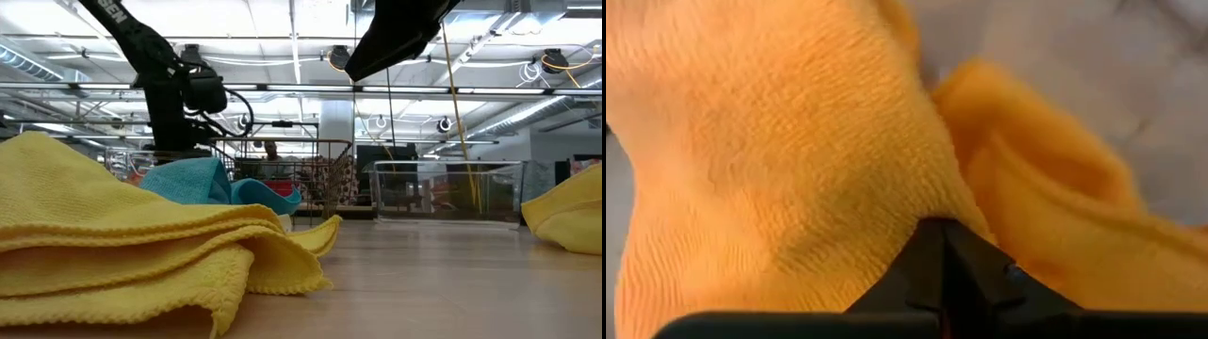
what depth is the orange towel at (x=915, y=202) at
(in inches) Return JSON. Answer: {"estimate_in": 4.1}
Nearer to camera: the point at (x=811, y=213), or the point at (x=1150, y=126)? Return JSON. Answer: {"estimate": "point at (x=811, y=213)"}
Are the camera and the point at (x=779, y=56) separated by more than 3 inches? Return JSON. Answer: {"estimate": true}
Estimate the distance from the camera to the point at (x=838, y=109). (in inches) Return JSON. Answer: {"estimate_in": 4.2}
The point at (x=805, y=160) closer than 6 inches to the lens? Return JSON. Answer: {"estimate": true}
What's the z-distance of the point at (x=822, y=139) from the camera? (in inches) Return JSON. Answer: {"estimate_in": 4.2}
